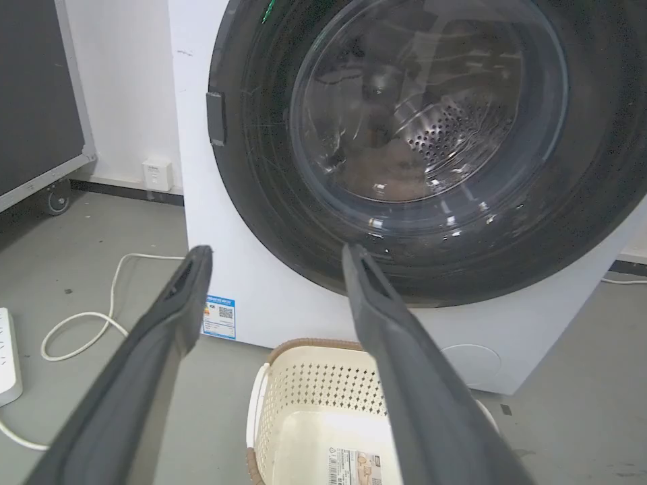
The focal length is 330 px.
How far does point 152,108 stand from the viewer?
96.1cm

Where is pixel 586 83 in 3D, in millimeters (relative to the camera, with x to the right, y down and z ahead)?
(261, -159, 344)

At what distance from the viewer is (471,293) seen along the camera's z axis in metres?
0.460

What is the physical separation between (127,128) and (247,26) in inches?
35.13

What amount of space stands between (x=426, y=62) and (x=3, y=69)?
96.0 cm

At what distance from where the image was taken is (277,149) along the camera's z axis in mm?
422

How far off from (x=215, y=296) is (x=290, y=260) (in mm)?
197

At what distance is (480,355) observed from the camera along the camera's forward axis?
0.591 meters

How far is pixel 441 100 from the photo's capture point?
16.18 inches

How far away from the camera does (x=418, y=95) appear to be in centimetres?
41.1

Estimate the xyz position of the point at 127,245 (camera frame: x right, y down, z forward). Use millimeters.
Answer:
(-578, 11, 909)

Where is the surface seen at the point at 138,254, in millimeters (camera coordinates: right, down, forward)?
(-525, 36, 879)

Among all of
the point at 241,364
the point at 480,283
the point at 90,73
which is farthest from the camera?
the point at 90,73

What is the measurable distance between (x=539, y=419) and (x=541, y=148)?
0.518 metres

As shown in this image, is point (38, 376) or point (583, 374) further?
point (583, 374)

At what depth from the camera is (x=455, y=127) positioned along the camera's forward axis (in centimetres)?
42.7

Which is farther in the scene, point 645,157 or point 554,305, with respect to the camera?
point 554,305

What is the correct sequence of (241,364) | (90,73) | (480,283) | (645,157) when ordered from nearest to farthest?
1. (645,157)
2. (480,283)
3. (241,364)
4. (90,73)

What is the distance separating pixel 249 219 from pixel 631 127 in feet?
1.410

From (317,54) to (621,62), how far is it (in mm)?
296

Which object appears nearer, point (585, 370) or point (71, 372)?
point (71, 372)

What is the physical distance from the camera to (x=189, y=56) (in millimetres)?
372

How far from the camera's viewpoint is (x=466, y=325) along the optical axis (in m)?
0.558
